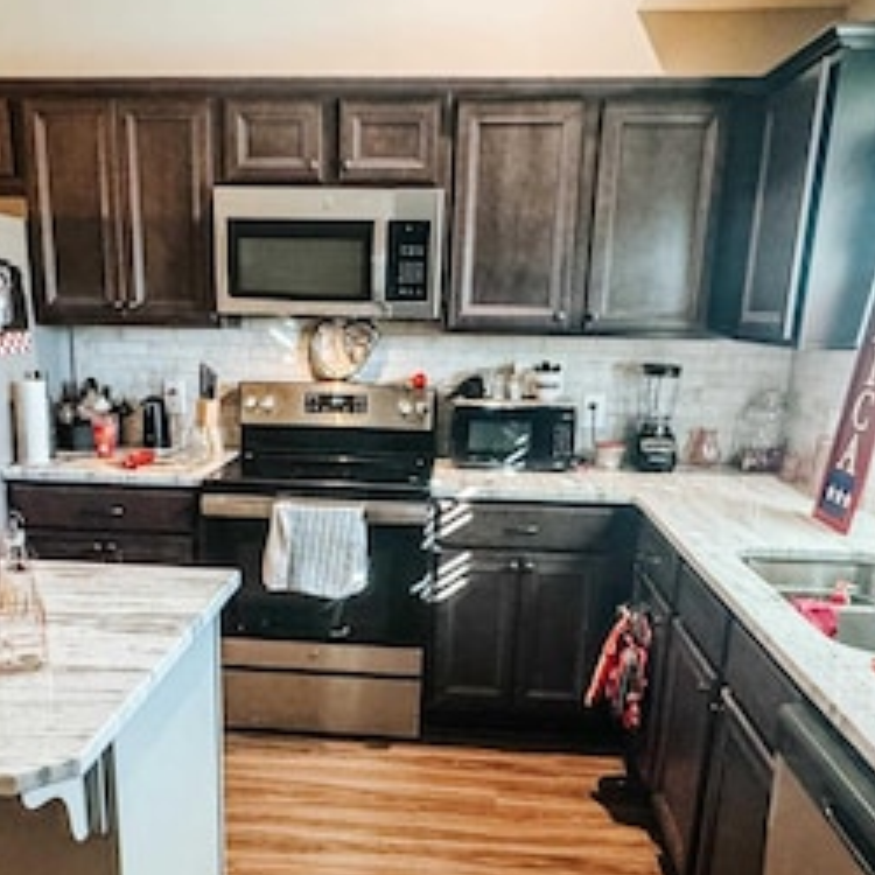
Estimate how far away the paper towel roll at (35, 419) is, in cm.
341.2
